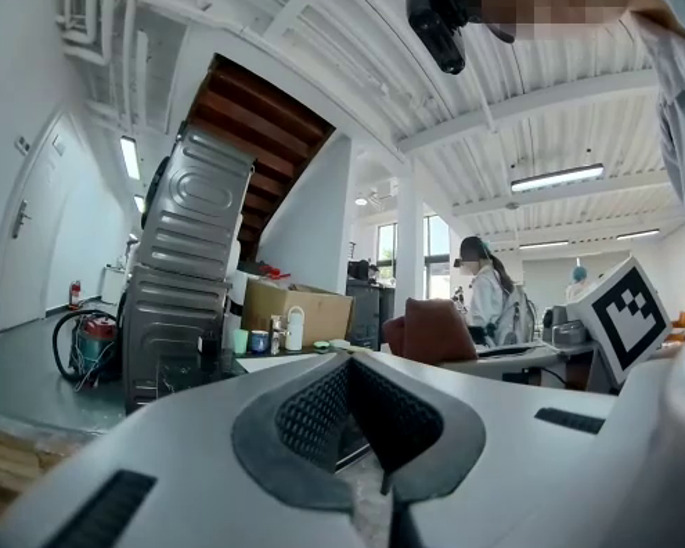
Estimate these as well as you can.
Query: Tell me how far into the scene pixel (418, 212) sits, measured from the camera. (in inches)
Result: Around 88.4 in.
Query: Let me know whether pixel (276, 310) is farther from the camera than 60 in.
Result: no
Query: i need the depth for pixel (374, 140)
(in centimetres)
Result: The depth is 180.7 cm.
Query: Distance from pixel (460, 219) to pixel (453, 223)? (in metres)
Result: It comes to 0.332 m.
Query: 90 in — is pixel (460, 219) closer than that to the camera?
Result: no
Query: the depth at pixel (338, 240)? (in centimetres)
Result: It's about 172.2 cm away.
